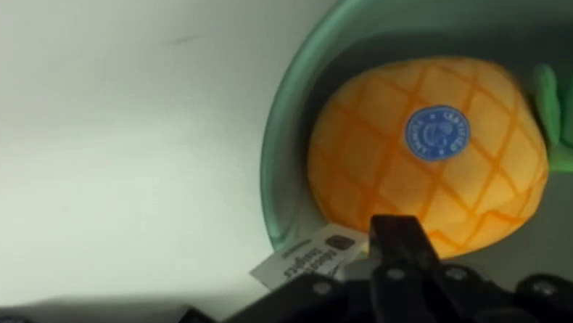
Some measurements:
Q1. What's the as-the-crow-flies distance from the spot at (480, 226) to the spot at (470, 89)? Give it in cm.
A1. Looks like 4.9 cm.

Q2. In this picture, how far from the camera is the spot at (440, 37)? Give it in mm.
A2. The spot at (440, 37) sits about 222 mm away.

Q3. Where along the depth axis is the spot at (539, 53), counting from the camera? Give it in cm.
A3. Roughly 21.7 cm.

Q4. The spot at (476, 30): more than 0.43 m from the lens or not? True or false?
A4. False.

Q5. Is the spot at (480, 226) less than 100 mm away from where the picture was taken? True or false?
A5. False.

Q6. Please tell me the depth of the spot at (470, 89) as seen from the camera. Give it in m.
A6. I'd say 0.190 m.

